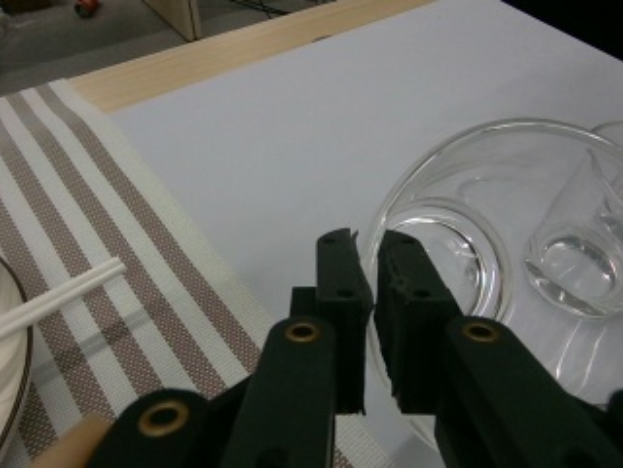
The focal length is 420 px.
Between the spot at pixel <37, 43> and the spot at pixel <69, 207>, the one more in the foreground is the spot at pixel <69, 207>.
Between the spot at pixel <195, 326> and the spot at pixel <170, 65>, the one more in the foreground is the spot at pixel <195, 326>.
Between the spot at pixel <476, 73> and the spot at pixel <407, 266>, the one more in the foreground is the spot at pixel <407, 266>.
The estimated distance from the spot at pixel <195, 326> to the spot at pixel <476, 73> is 0.333 m.
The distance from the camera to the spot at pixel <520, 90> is 0.370 m.
